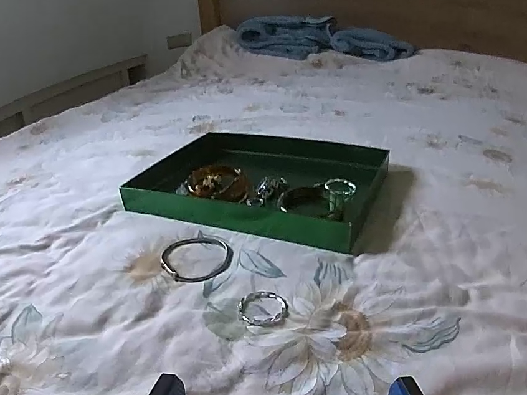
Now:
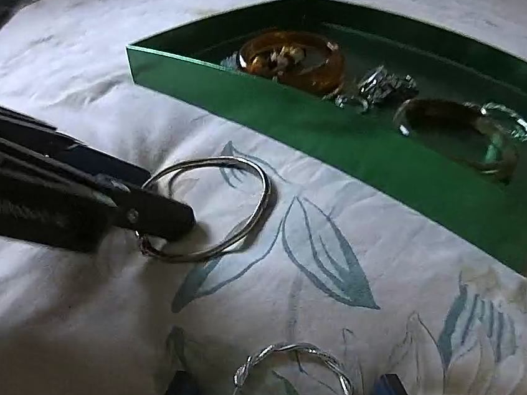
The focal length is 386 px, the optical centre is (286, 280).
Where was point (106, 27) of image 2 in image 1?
[69, 169]
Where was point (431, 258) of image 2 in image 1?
[304, 256]
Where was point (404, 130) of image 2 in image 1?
[283, 209]
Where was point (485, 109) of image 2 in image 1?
[327, 185]
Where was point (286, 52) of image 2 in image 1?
[211, 179]
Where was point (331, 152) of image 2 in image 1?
[250, 228]
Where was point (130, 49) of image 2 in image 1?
[121, 189]
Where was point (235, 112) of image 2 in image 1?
[194, 217]
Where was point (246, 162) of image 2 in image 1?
[212, 239]
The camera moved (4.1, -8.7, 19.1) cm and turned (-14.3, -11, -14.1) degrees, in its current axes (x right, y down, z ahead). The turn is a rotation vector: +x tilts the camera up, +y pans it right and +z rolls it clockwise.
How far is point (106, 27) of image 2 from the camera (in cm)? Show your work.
In image 1: (69, 169)
Lens distortion: too large to triangulate
Depth by eye ≈ 41.0 cm
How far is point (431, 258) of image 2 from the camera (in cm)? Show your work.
In image 1: (304, 256)
Lens distortion: too large to triangulate
Depth by eye ≈ 14.5 cm
